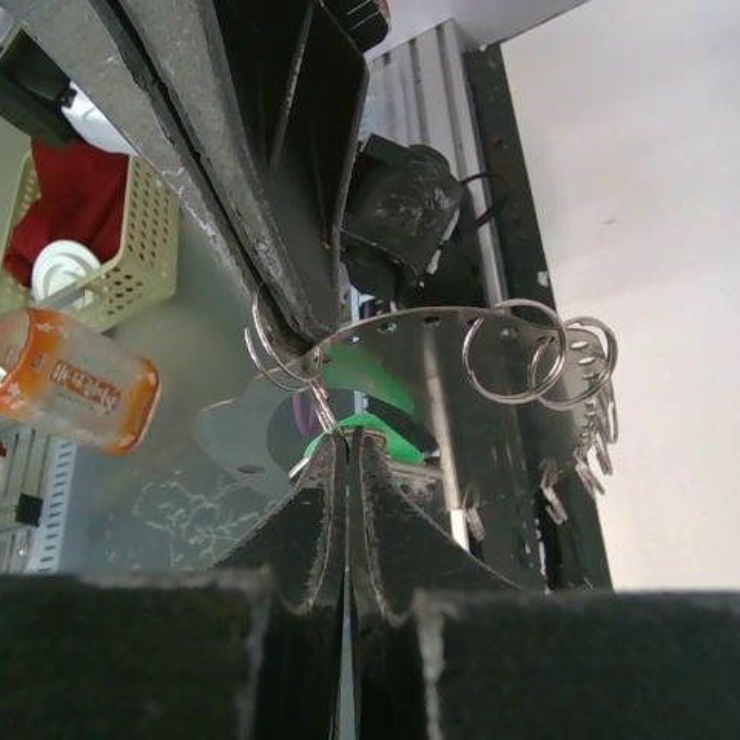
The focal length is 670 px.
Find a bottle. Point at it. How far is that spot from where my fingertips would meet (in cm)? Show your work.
Where the fingertips would meet: pixel (348, 446), depth ≈ 14.9 cm
Bottle: pixel (57, 378), depth ≈ 55.0 cm
Forward = object depth − fingertip depth = 55.0 − 14.9 = 40.1 cm
Right of the fingertips ≈ -24.6 cm
Down from the fingertips ≈ -1.0 cm
Total distance = √(forward² + right² + down²) = √(40.1² + (-24.6)² + (-1.0)²) = 47.1 cm
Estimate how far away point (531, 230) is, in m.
0.51
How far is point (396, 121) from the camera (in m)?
0.64
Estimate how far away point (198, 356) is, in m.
0.65
